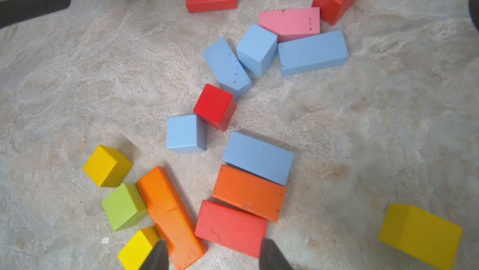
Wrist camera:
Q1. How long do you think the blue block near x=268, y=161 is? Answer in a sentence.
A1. Based on the photo, the length of the blue block near x=268, y=161 is estimated at 2.4 inches.

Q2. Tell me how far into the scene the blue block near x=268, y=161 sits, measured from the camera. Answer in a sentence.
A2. The range from the camera to the blue block near x=268, y=161 is 8.0 inches.

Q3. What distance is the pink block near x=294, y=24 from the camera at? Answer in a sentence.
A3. The camera's distance to the pink block near x=294, y=24 comes out to 9.1 inches.

